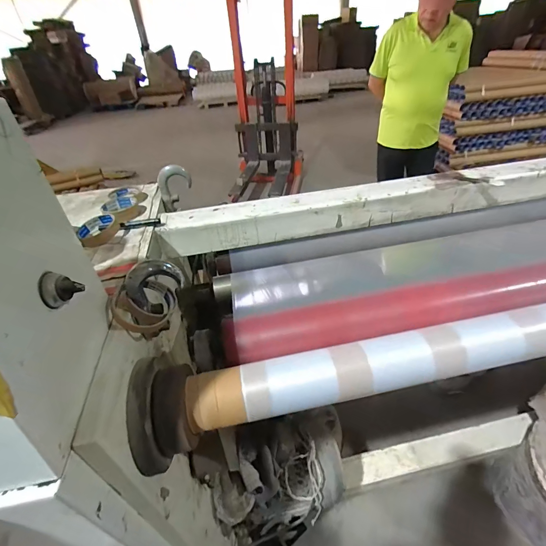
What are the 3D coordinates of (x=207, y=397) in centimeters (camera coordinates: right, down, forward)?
(-9.0, 17.0, 42.3)

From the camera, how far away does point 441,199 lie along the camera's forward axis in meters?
0.736

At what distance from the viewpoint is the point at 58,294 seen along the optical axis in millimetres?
301

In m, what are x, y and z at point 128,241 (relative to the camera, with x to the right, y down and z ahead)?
(-0.293, -0.064, 0.628)

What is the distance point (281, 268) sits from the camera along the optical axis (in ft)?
2.625

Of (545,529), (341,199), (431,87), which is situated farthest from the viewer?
(431,87)

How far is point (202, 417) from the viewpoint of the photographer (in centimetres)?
41.9

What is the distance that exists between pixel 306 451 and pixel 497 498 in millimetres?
831

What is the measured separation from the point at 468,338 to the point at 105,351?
52.1 centimetres

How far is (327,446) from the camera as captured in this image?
3.018 ft

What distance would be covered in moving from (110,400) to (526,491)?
4.638 ft

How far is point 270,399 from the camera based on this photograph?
0.434m

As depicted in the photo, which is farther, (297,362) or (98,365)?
(297,362)

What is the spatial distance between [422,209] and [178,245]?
57.8 centimetres

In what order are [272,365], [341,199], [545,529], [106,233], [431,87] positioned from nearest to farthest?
[272,365]
[106,233]
[341,199]
[545,529]
[431,87]

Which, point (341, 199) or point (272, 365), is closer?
point (272, 365)

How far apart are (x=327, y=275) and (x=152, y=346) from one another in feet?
1.573

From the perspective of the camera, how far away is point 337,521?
3.833 ft

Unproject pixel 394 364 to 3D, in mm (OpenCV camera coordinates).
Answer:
(179, 135, 455)

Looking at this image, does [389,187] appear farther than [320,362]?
Yes

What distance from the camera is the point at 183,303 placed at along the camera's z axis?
31.49 inches

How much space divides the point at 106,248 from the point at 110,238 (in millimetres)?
40

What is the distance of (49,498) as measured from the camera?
27.5 centimetres
